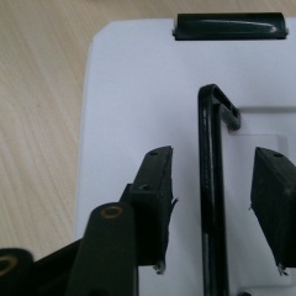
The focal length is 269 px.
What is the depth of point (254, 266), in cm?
13.8
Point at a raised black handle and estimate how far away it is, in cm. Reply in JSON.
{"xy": [209, 185], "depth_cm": 10.5}
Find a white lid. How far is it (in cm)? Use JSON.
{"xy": [135, 93], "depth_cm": 15.5}
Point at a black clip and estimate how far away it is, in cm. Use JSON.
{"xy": [229, 26], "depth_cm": 16.3}
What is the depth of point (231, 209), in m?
0.143
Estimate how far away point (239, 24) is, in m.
0.163
